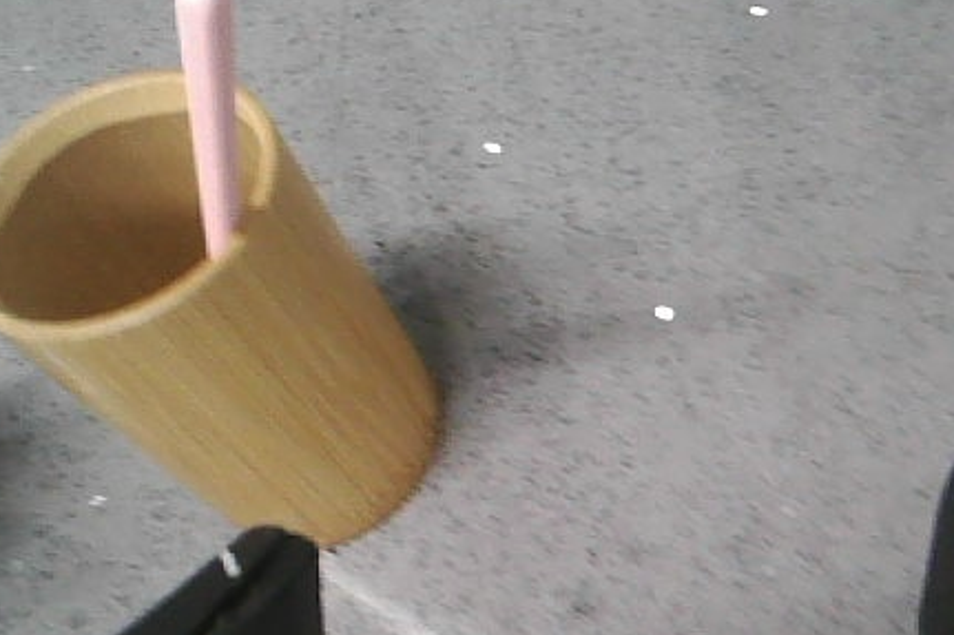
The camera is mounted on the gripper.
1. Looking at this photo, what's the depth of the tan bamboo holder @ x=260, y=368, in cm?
27.0 centimeters
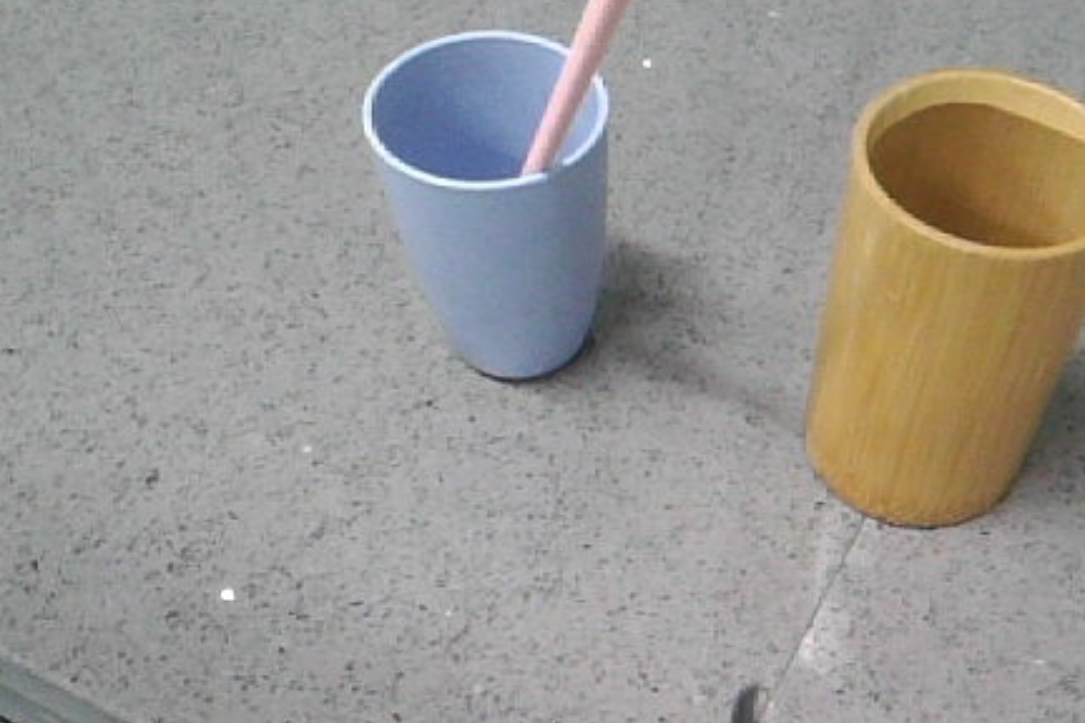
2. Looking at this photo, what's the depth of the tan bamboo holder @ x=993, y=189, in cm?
39.9 centimeters
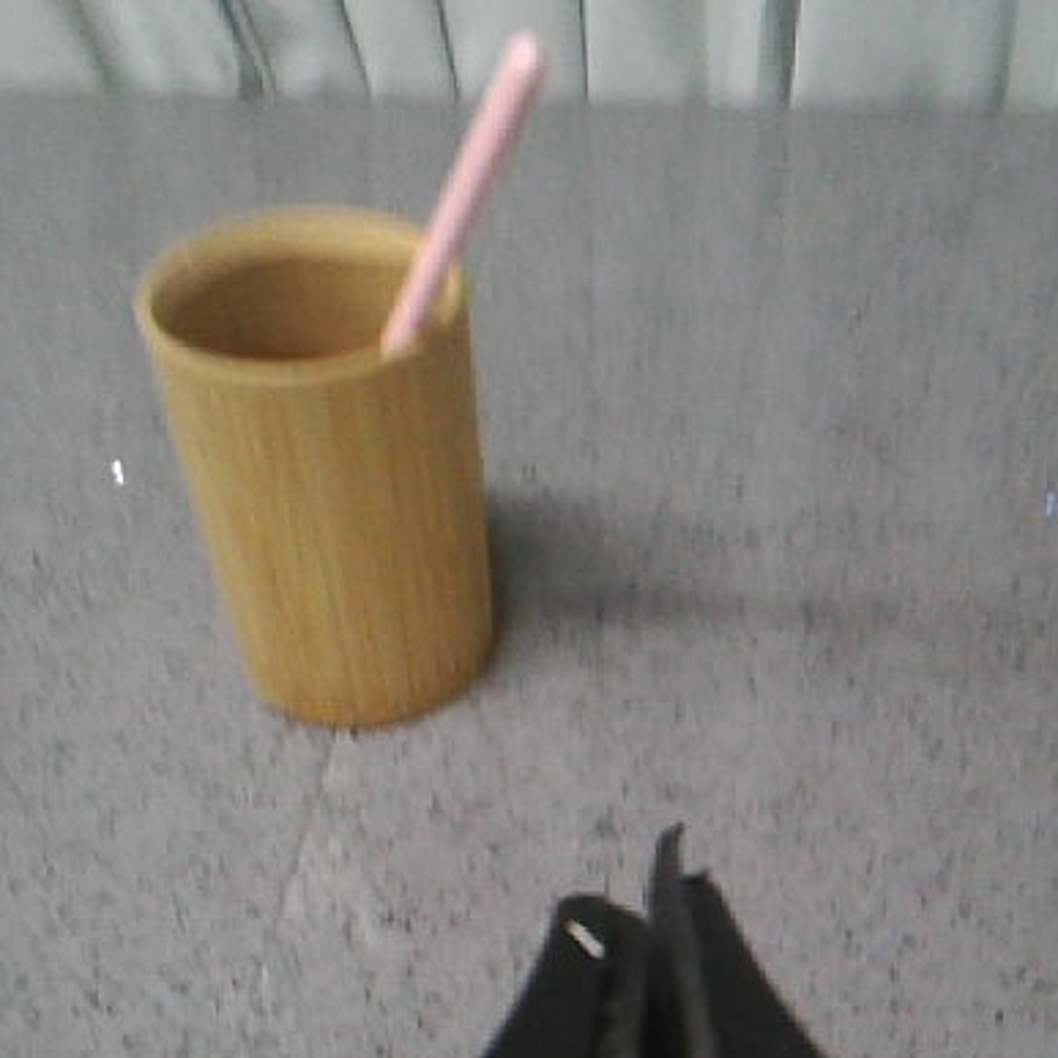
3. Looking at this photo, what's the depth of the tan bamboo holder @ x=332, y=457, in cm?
33.2 centimeters
